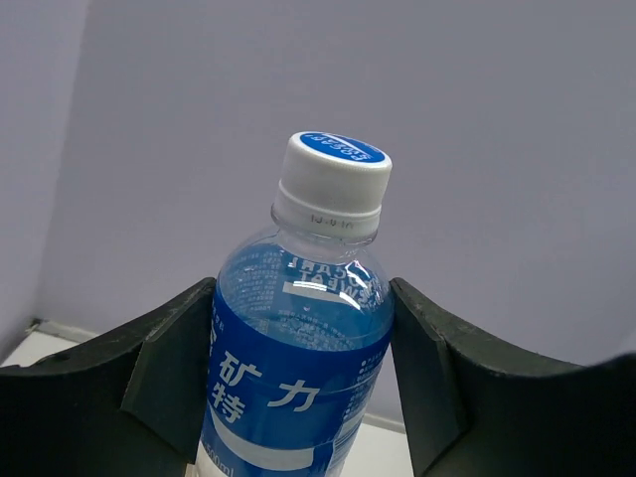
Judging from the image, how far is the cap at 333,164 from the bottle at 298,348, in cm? 5.1 cm
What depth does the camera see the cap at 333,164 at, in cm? 10.5 cm
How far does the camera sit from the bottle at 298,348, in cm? 10.6 cm
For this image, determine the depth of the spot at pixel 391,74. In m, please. 0.424 m
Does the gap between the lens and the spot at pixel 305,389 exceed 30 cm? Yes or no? No
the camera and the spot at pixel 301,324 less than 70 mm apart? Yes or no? No
